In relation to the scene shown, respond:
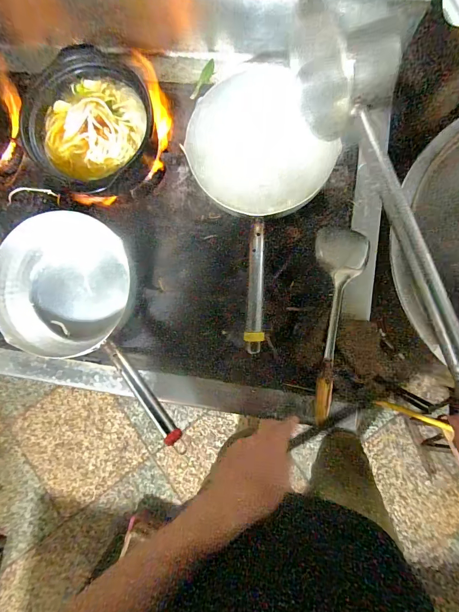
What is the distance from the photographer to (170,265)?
634mm

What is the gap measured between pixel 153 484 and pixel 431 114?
1492 millimetres

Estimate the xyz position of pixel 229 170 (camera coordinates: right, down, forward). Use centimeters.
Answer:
(0.0, -23.4, 59.0)

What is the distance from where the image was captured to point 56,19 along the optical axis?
0.68 metres

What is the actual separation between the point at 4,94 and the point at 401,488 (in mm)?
1675

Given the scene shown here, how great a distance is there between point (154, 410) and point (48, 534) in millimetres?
1343

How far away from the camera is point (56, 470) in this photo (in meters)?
1.40

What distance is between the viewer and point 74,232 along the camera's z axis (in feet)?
1.96

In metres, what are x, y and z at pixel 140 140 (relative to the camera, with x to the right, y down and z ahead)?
(-0.152, -0.283, 0.582)

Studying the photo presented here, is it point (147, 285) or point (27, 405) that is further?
point (27, 405)

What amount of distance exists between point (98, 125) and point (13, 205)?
0.26 meters

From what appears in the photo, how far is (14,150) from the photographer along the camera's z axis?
2.269 feet

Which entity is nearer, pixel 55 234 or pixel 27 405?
pixel 55 234

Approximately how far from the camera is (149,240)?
62.3cm

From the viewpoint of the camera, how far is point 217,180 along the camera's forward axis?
0.59 m

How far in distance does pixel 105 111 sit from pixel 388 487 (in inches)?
58.62

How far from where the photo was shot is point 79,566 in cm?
141.8

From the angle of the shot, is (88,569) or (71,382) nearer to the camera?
(71,382)

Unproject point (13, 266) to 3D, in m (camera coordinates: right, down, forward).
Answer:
(-0.381, -0.069, 0.601)

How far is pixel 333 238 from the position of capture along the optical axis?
1.961 feet

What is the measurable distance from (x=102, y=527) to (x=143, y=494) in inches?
8.85
